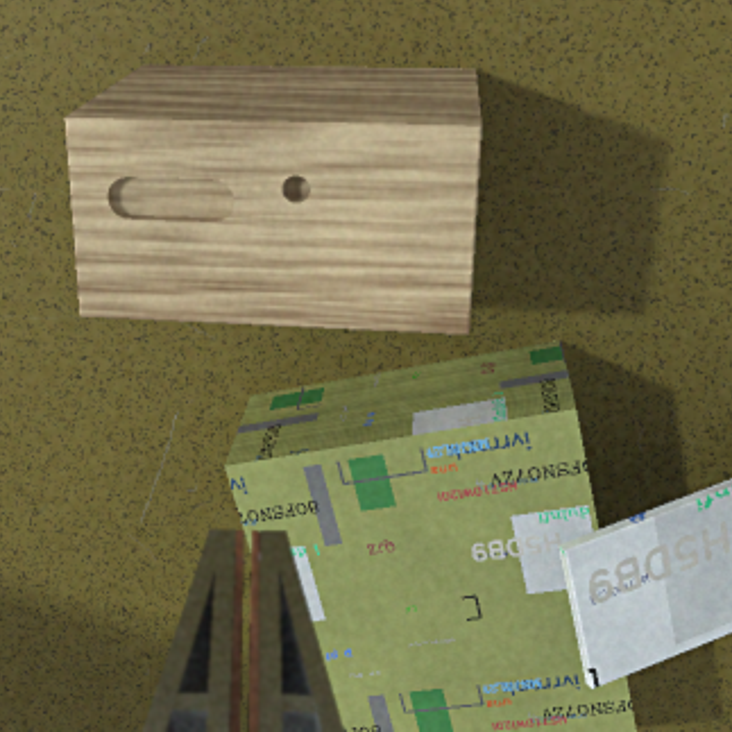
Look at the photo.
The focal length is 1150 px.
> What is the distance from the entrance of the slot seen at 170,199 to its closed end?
3 mm.
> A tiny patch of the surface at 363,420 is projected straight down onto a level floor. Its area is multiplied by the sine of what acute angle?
0 deg.
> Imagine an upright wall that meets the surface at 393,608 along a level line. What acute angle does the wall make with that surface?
90 deg.
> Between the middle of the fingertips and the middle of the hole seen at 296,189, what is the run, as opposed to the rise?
19 mm.
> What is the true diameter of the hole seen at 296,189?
7 mm.
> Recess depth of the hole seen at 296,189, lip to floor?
5 mm.
